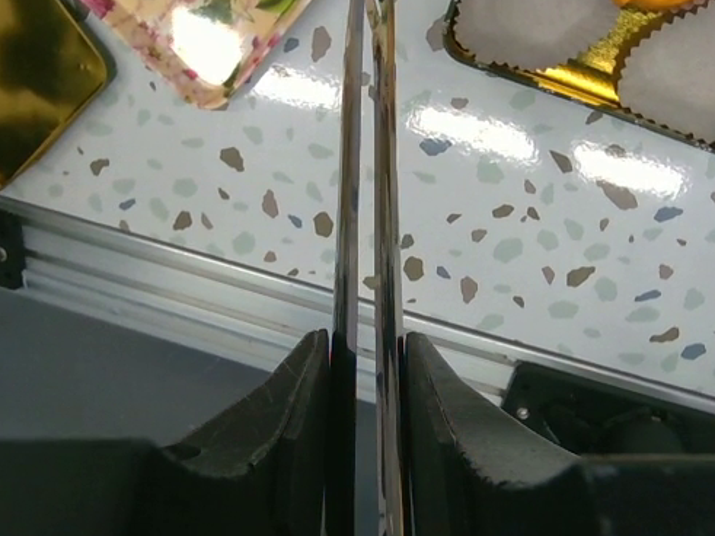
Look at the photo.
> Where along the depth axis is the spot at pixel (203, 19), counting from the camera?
The camera sees the spot at pixel (203, 19) at a depth of 35.8 cm.
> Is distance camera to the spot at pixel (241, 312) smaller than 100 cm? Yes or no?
Yes
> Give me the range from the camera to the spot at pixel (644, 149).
Along the camera's viewing axis, the spot at pixel (644, 149) is 33.1 cm out.
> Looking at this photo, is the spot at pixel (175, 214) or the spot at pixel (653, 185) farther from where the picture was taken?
Of the spot at pixel (175, 214) and the spot at pixel (653, 185), the more distant from the viewpoint is the spot at pixel (175, 214).
